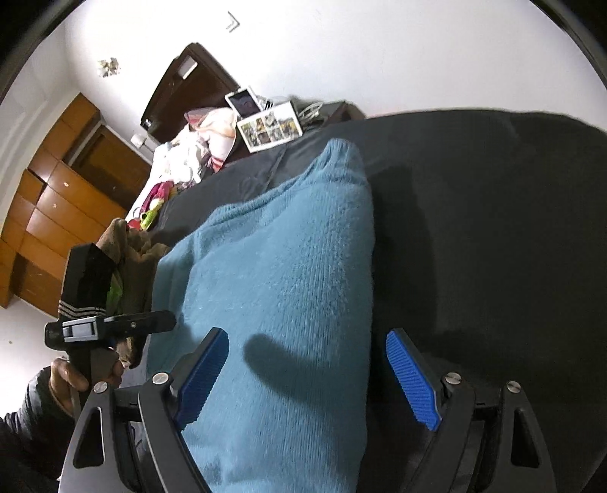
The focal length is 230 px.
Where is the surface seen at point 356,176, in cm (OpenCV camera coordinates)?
(3.6, -6.1, 15.3)

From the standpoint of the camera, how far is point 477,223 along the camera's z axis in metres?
0.14

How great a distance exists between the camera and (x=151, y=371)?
0.18 meters

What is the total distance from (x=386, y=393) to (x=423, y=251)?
9.9cm

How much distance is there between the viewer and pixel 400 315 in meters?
0.14

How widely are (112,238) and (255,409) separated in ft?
1.15

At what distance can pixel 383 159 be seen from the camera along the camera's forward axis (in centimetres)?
21.3

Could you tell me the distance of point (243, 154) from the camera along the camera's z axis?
0.86 metres

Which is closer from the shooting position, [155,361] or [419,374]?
[419,374]

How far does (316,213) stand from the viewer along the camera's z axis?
13.6 centimetres

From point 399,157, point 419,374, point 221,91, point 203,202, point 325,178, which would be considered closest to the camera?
point 419,374

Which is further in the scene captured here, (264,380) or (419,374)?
(264,380)

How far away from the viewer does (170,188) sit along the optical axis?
3.585ft

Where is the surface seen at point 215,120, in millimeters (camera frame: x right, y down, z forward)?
(-430, -696, 921)

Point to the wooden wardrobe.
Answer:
(49,212)

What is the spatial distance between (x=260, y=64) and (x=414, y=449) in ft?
3.80

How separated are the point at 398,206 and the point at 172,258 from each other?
220 mm

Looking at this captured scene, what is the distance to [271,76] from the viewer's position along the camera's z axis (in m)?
0.76

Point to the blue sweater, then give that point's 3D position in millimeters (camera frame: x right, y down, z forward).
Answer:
(288, 288), at (-8, 13, 118)
